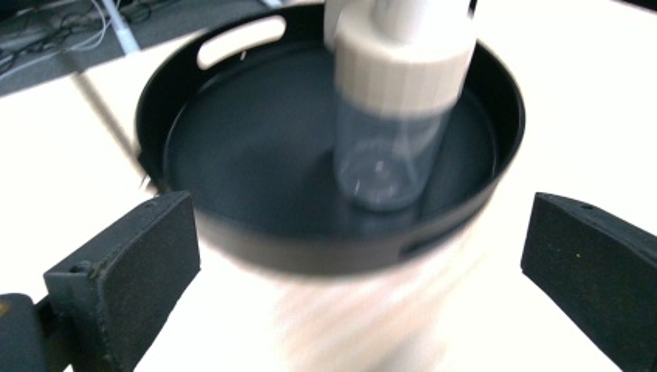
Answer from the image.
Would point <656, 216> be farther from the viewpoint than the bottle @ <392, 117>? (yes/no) Yes.
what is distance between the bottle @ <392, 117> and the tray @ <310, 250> 7.5 centimetres.
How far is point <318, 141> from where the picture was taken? 25.0 centimetres.
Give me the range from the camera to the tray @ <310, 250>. 16.0 centimetres.
